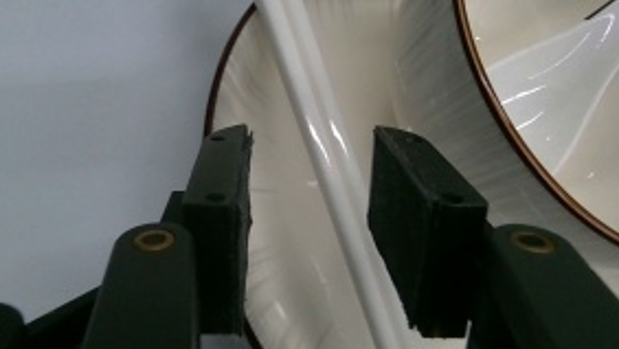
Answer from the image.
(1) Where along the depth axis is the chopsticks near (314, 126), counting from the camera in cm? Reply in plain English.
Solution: The camera sees the chopsticks near (314, 126) at a depth of 13.1 centimeters.
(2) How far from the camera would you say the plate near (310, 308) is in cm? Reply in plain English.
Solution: The depth of the plate near (310, 308) is 14.6 centimeters.
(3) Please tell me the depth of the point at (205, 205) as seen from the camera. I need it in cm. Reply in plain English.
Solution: The estimated depth of the point at (205, 205) from the camera is 7.4 centimeters.
